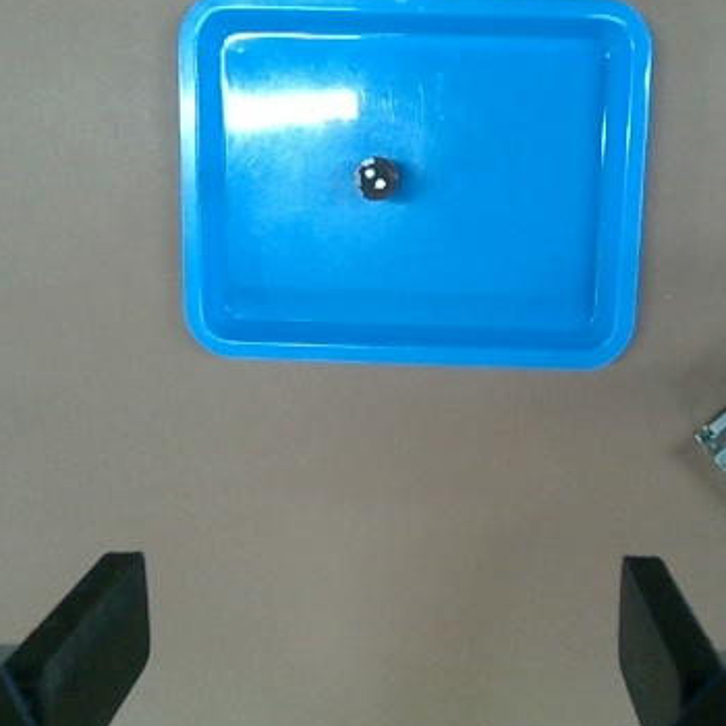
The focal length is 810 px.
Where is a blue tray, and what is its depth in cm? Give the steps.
Position in the image: (490, 252)
Opposite edges: (180, 175), (643, 184)
Apparent size = √((643 − 180)² + (184 − 175)²) = 463 px
Actual size ≈ 33.5 cm
Distance from the camera = focal length × actual size / apparent size = 810 × 33.5 / 463 = 58.6 cm
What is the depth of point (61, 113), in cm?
60.4
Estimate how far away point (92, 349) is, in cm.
63.2
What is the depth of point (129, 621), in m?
0.144
